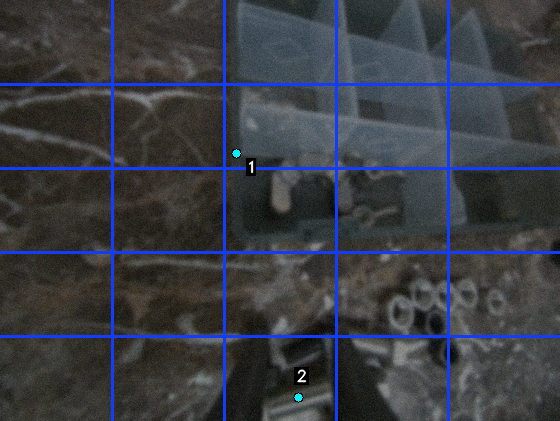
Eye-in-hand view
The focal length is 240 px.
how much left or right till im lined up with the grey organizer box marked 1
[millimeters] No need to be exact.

33 millimeters left

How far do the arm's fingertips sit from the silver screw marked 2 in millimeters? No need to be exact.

72 millimeters

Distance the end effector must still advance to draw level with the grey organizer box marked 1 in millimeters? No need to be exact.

68 millimeters

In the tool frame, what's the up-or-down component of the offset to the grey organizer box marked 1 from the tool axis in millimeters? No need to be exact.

55 millimeters up

